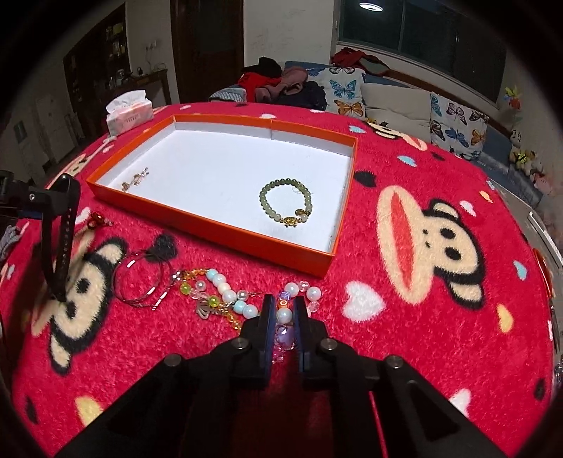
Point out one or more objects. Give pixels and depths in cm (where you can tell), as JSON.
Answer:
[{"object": "tray", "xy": [225, 232], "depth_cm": 14.7}, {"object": "small gold chain", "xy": [135, 179]}, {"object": "green bead bracelet", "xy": [285, 201]}, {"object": "thin wire bangle", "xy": [140, 282]}, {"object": "small red ornament", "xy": [95, 220]}, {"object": "colourful bead bracelet", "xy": [225, 292]}]

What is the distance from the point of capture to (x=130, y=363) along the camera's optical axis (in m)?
0.099

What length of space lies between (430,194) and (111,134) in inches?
24.62

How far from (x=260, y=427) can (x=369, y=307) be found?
0.346ft

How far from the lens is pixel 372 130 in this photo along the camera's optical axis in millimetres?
336

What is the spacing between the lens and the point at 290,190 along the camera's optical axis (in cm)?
20.8

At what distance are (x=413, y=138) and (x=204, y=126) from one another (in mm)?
390

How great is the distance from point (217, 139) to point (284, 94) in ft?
4.204

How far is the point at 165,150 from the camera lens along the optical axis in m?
0.263

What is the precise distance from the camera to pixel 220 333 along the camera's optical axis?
12.4cm

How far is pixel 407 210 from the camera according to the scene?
201 millimetres

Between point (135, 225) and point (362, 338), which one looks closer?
point (362, 338)

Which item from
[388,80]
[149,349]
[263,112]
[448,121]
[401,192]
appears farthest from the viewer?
[388,80]

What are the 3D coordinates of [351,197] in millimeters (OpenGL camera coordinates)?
(71, 47, -210)

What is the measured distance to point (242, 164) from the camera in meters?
0.234

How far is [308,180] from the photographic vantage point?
0.219 m

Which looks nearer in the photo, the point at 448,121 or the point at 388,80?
the point at 448,121

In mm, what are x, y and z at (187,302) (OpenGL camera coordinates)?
(-66, -41, -136)
